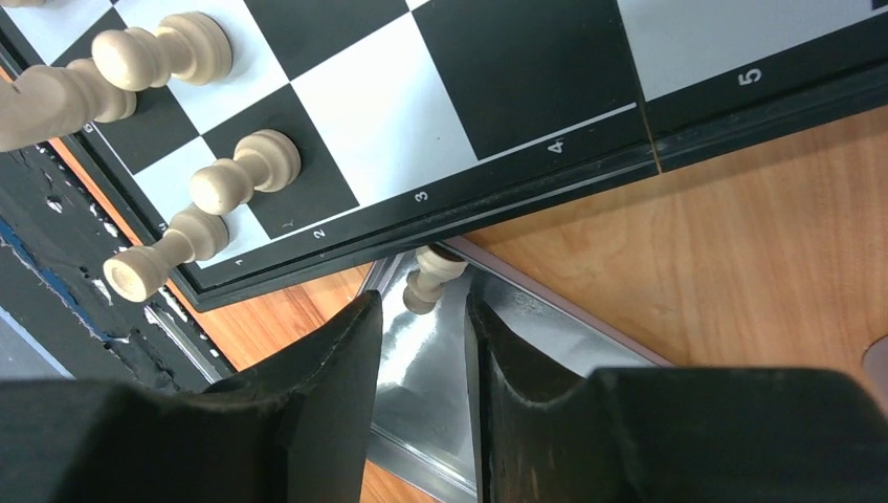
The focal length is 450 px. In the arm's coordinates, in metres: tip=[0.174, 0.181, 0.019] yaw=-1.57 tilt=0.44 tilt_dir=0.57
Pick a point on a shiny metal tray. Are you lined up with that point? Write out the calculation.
Shiny metal tray: pixel (420, 440)
Where the gripper would land: (421, 303)
Gap right in the image ≈ -0.006 m
Gap up in the image ≈ -0.083 m
Image right, in the arm's axes = (cos(yaw), sin(yaw)) = (cos(-1.57), sin(-1.57)) = (0.001, -1.000)
Image up, in the arm's axes = (-sin(yaw), cos(yaw)) = (1.000, 0.001)
Move = gap right × image right + gap up × image up = -0.006 × (0.001, -1.000) + (-0.083) × (1.000, 0.001) = (-0.083, 0.006) m
Target = tip + move = (0.174, 0.181) + (-0.083, 0.006) = (0.091, 0.187) m
Distance to move = √((-0.083)² + 0.006²) = 0.083 m
Lined up (within 0.02 m)? 0.083 ≥ 0.02, so no
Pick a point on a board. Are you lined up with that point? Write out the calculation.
Board: pixel (467, 110)
Where the gripper would land: (421, 303)
Gap right in the image ≈ 0.018 m
Gap up in the image ≈ 0.066 m
Image right, in the arm's axes = (cos(yaw), sin(yaw)) = (cos(-1.57), sin(-1.57)) = (0.001, -1.000)
Image up, in the arm's axes = (-sin(yaw), cos(yaw)) = (1.000, 0.001)
Move = gap right × image right + gap up × image up = 0.018 × (0.001, -1.000) + 0.066 × (1.000, 0.001) = (0.066, -0.018) m
Target = tip + move = (0.174, 0.181) + (0.066, -0.018) = (0.240, 0.163) m
Distance to move = √(0.066² + (-0.018)²) = 0.068 m
Lined up (within 0.02 m)? 0.068 ≥ 0.02, so no
